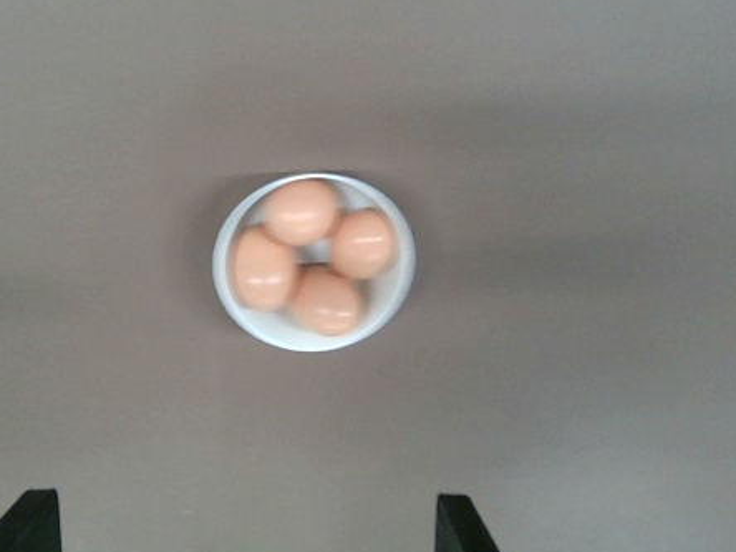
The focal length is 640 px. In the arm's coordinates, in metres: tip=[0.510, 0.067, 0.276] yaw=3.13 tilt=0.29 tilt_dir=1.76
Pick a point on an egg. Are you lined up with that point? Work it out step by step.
Egg: at (264, 267)
Where the gripper would land: (248, 214)
Error right in the image ~ 0.008 m
Error up in the image ~ -0.029 m
Image right, in the arm's axes = (cos(yaw), sin(yaw)) = (cos(3.13), sin(3.13)) = (-1.000, 0.012)
Image up, in the arm's axes = (-sin(yaw), cos(yaw)) = (-0.012, -1.000)
Move = error right * image right + error up * image up = 0.008 * (-1.000, 0.012) + (-0.029) * (-0.012, -1.000) = (-0.008, 0.029) m
New position = tip + move = (0.510, 0.067) + (-0.008, 0.029) = (0.502, 0.096) m
Distance to move = sqrt((-0.008)**2 + 0.029**2) = 0.030 m
Lined up (within 0.02 m)? 0.030 >= 0.02, so no
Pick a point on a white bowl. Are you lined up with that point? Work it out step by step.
White bowl: at (276, 329)
Where the gripper would land: (248, 214)
Error right in the image ~ 0.015 m
Error up in the image ~ -0.075 m
Image right, in the arm's axes = (cos(yaw), sin(yaw)) = (cos(3.13), sin(3.13)) = (-1.000, 0.012)
Image up, in the arm's axes = (-sin(yaw), cos(yaw)) = (-0.012, -1.000)
Move = error right * image right + error up * image up = 0.015 * (-1.000, 0.012) + (-0.075) * (-0.012, -1.000) = (-0.014, 0.075) m
New position = tip + move = (0.510, 0.067) + (-0.014, 0.075) = (0.496, 0.142) m
Distance to move = sqrt((-0.014)**2 + 0.075**2) = 0.076 m
Lined up (within 0.02 m)? 0.076 >= 0.02, so no
